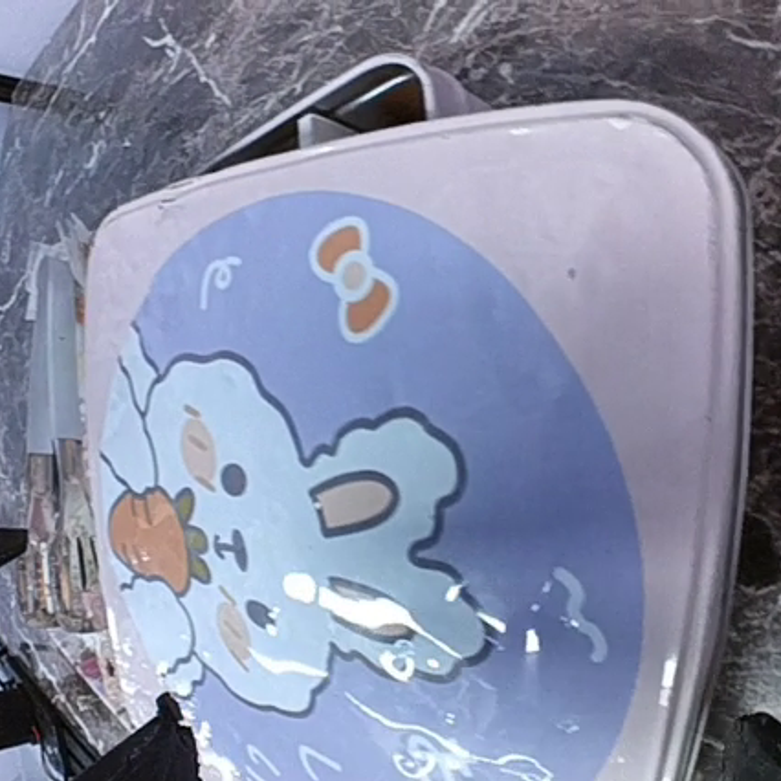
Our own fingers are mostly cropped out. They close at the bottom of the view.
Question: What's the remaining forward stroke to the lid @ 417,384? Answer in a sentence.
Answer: The lid @ 417,384 lies ahead of the gripper tips, along the gripper axis, by 4.2 centimetres.

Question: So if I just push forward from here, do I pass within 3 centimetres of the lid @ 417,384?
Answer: No.

